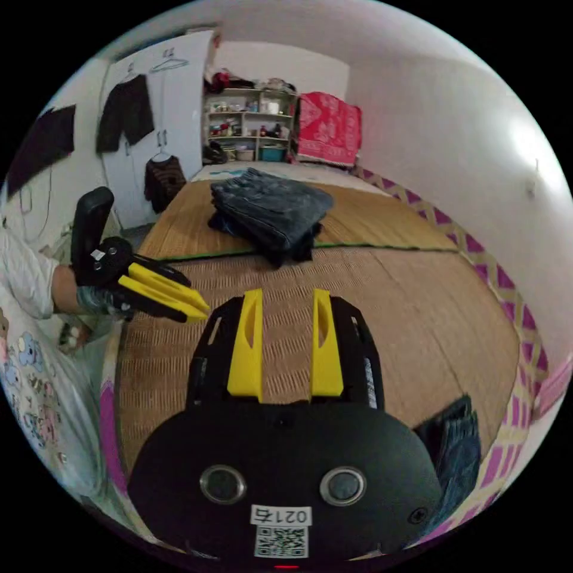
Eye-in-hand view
Which is farther away in this picture, the spot at <158, 243> or the spot at <166, 354>? Answer in a sentence. Of the pair the spot at <158, 243> and the spot at <166, 354>, the one farther out is the spot at <158, 243>.
Which is farther away in this picture, the spot at <262, 157> or the spot at <396, 281>? Answer in a sentence. Of the pair the spot at <262, 157> and the spot at <396, 281>, the one farther out is the spot at <262, 157>.
Which is farther away in this picture, the spot at <286, 396> or the spot at <315, 181>? Answer in a sentence. Of the pair the spot at <286, 396> and the spot at <315, 181>, the one farther out is the spot at <315, 181>.
Distance of the spot at <270, 377> from the lens? Answer in a sentence. Relative to the camera, the spot at <270, 377> sits at a depth of 0.315 m.
Measure the straight-line distance from the spot at <166, 354> to the spot at <158, 243>. Answer in a sentence. Between the spot at <166, 354> and the spot at <158, 243>, the distance is 0.482 m.
Estimate the distance that separates the spot at <270, 377> and the spot at <396, 281>. Answer in a sentence. A straight line from the spot at <270, 377> to the spot at <396, 281> would be 0.565 m long.
